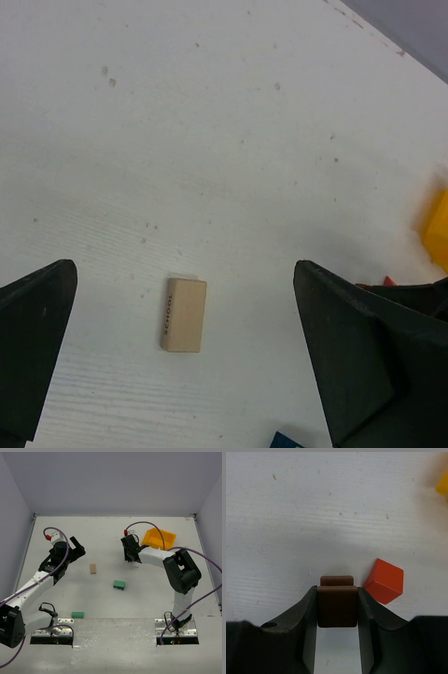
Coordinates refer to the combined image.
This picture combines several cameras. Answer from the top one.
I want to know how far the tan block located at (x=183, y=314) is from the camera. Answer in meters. 0.299 m
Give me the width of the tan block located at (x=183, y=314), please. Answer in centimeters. 3.3 cm
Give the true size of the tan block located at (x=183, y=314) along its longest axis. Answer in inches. 2.4 in
